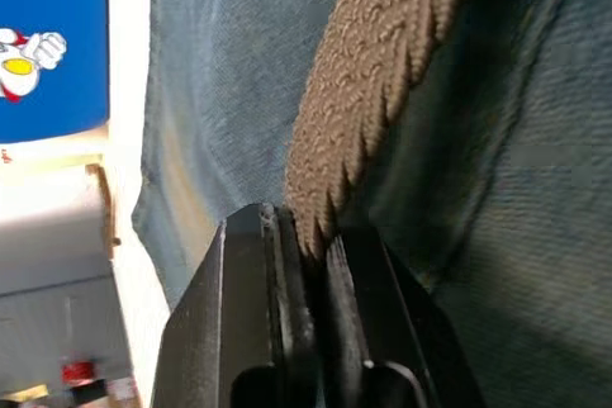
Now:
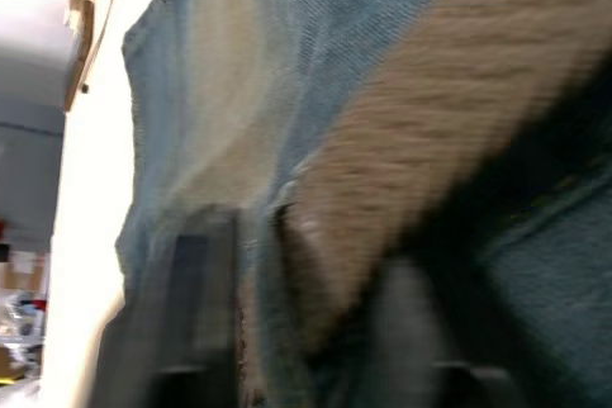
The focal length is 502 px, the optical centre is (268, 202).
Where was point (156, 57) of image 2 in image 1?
[158, 227]
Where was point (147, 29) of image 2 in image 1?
[145, 208]
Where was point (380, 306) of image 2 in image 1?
on the gripper
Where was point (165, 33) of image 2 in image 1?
[157, 209]
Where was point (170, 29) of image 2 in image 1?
[159, 206]
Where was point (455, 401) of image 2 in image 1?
on the gripper
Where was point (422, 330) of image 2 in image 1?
on the gripper
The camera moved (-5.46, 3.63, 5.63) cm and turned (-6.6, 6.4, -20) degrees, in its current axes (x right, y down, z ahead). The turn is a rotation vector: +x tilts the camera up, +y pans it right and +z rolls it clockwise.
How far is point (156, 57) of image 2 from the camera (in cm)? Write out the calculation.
Match in image 1: (158, 227)
Lens distortion: small
With the camera's turn undone = (158, 227) rotated by (6.6, -6.4, 20) degrees = (106, 119)
Parallax in y = 119 - 57 = 62 px
Pixels from centre = 119 - 202 = -83 px
Depth = (focal length * move down - pixels from centre * move ahead) / parallax = (502 * 3.63 - (-83) * 5.63) / 62 = (1822.26 - (-467.29)) / 62 = 2289.55 / 62 = 36.9 cm
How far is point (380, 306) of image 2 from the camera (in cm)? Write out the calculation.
Match in image 1: it moves with the camera, so can't triangulate
Depth by eye ≈ 7.0 cm
